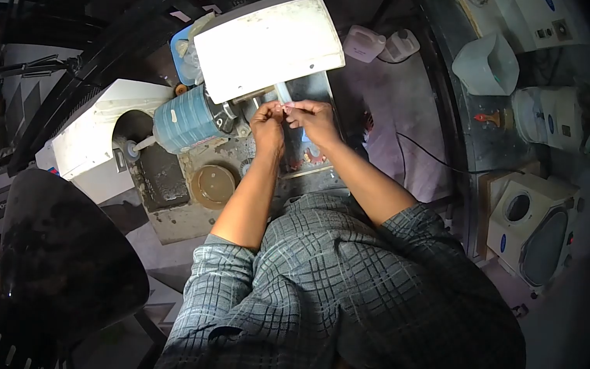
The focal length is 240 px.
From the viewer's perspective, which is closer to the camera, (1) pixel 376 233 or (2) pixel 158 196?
(1) pixel 376 233

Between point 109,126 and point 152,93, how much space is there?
20.6 cm

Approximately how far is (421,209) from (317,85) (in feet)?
1.301

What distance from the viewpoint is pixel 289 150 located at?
0.634 metres

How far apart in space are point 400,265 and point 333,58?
0.275 meters

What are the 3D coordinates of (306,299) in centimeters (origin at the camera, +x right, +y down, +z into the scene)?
(1.8, 14.6, 28.1)

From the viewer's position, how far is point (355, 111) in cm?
125.6

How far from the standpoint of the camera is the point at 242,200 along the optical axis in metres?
0.417

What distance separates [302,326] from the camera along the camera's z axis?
0.229 meters

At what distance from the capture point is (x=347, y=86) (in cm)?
123.4

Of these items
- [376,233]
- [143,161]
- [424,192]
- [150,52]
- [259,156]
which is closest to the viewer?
[376,233]

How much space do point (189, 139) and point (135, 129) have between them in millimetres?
285

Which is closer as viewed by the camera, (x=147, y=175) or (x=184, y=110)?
(x=184, y=110)

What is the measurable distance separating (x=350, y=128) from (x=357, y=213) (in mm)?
887

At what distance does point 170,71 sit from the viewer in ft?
1.955

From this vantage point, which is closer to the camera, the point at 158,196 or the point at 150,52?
the point at 150,52

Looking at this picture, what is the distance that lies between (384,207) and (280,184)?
0.333 metres

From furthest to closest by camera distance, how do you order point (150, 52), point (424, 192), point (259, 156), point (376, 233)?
1. point (424, 192)
2. point (150, 52)
3. point (259, 156)
4. point (376, 233)

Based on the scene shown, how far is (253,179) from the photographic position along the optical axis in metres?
0.446

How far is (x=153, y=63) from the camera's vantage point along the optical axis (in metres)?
0.574

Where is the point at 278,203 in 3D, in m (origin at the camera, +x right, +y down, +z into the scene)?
(-0.047, 0.053, 0.679)

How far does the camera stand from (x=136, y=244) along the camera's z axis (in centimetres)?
157.6

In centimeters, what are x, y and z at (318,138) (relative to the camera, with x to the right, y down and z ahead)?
(4.8, -9.2, 47.4)
